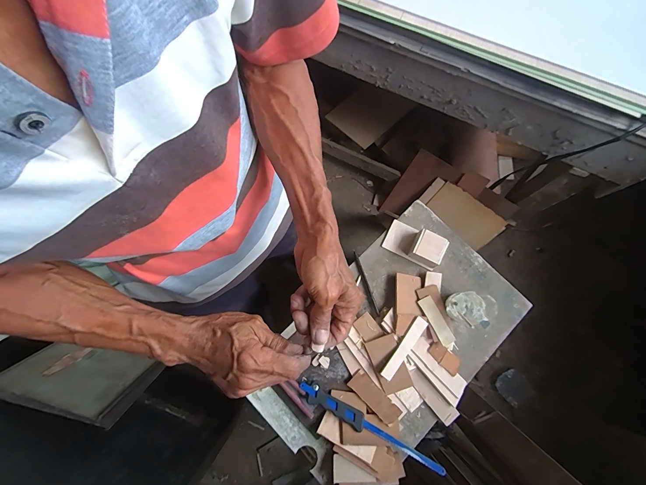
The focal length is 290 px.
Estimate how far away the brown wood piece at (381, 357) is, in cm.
59.7
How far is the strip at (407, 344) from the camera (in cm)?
59.8
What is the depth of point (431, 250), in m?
0.629
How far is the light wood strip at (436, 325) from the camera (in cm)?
62.2
